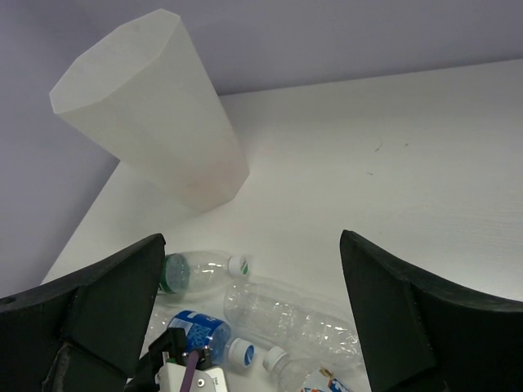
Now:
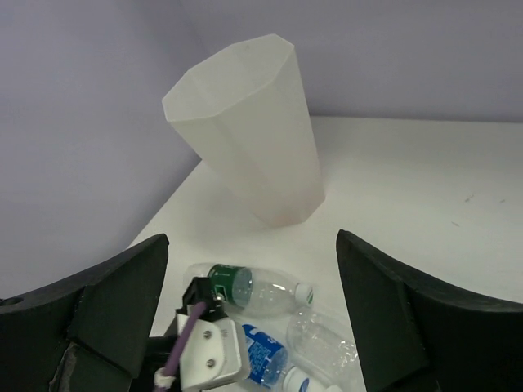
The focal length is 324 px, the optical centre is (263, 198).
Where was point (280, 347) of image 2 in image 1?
[220, 323]
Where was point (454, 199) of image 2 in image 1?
[365, 150]
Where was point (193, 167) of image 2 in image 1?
[112, 169]
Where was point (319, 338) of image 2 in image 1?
[259, 306]
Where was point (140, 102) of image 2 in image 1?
[36, 105]
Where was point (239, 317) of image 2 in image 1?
[180, 305]
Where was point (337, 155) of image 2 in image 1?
[256, 129]
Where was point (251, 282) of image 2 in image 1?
[185, 266]
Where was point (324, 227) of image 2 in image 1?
[252, 200]
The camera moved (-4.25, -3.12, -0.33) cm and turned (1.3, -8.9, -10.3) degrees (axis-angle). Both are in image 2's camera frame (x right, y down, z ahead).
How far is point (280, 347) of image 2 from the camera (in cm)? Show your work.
In image 1: (220, 323)
Lens distortion: small
With the camera's turn undone = (220, 323) rotated by (-1.3, 8.9, 10.3) degrees = (248, 325)
Disparity in x = 248 - 280 = -32 px
Pixels from centre = 248 - 263 = -15 px
Depth = (focal length · move right - pixels from centre · move ahead) / disparity = (324 · (-4.25) - (-15) · (-0.33)) / (-32) = (-1377 - 4.95) / (-32) = -1381.95 / (-32) = 43.2 cm
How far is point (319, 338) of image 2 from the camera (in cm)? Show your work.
In image 1: (259, 306)
Lens distortion: small
With the camera's turn undone = (259, 306) rotated by (-1.3, 8.9, 10.3) degrees = (289, 317)
Disparity in x = 289 - 319 = -30 px
Pixels from centre = 289 - 263 = 26 px
Depth = (focal length · move right - pixels from centre · move ahead) / disparity = (324 · (-4.25) - 26 · (-0.33)) / (-30) = (-1377 - (-8.58)) / (-30) = -1368.42 / (-30) = 45.6 cm
